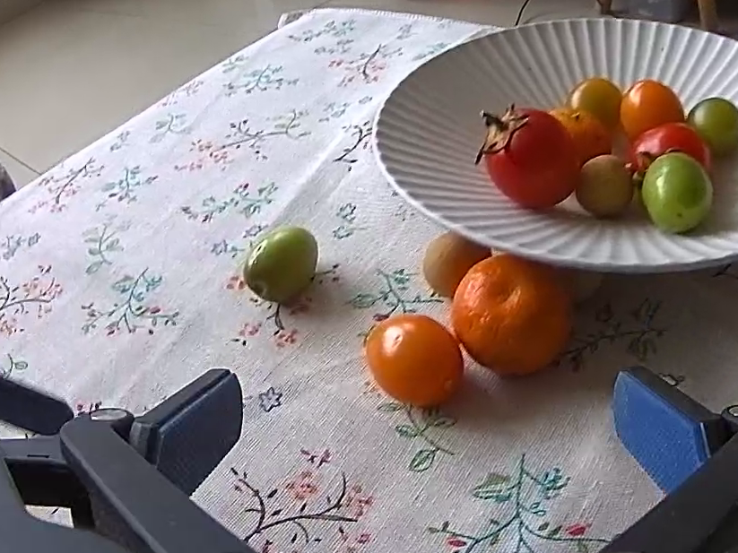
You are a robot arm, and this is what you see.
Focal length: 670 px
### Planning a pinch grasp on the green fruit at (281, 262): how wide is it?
About 2.7 centimeters.

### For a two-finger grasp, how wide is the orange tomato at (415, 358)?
About 3.2 centimeters.

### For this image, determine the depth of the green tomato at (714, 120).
About 26.8 centimeters.

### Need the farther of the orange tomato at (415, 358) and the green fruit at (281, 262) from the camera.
The green fruit.

